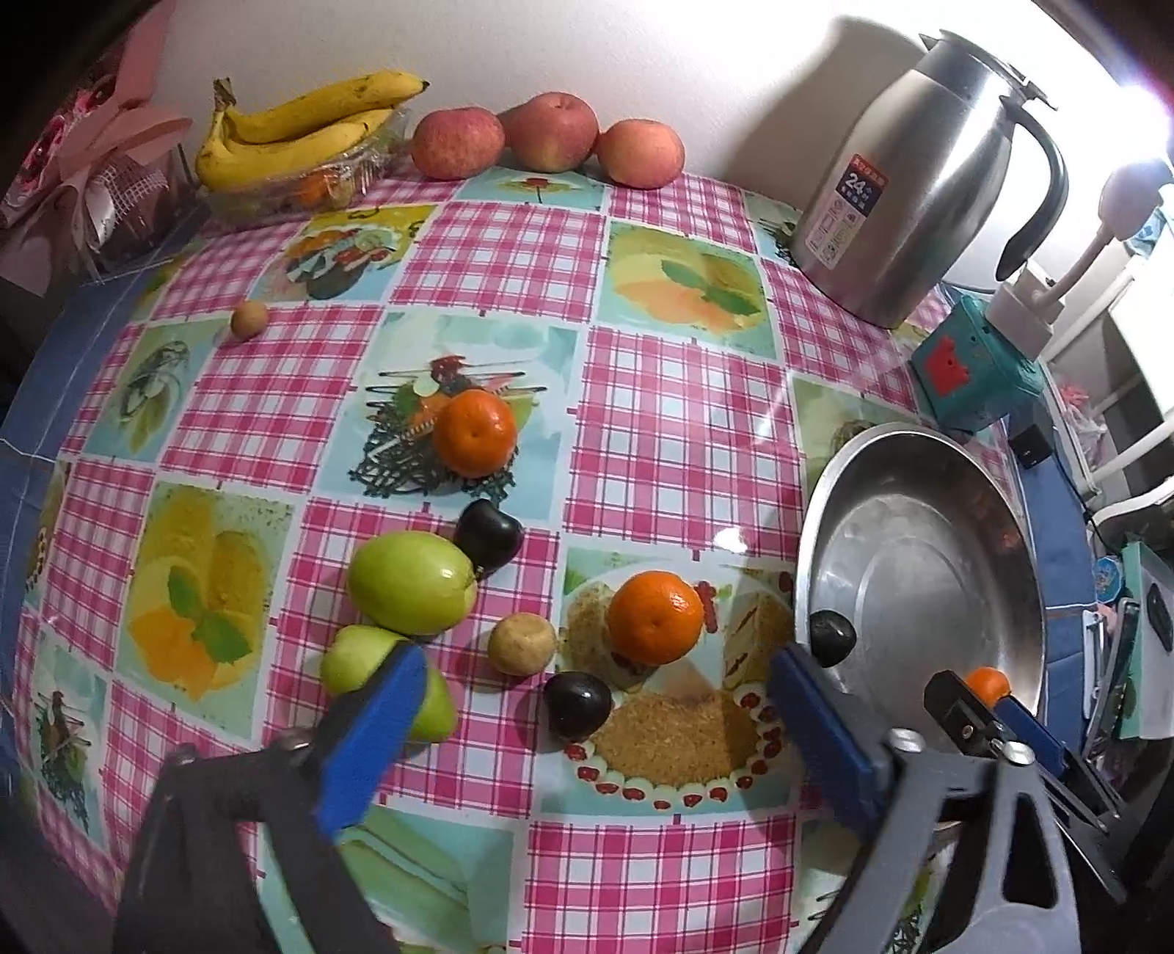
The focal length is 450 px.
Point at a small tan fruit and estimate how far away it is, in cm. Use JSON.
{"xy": [521, 644], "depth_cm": 15.7}
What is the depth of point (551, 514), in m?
0.200
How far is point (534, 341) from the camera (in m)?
0.233
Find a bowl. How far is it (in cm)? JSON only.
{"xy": [954, 470], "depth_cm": 22.3}
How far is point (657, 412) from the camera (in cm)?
22.6
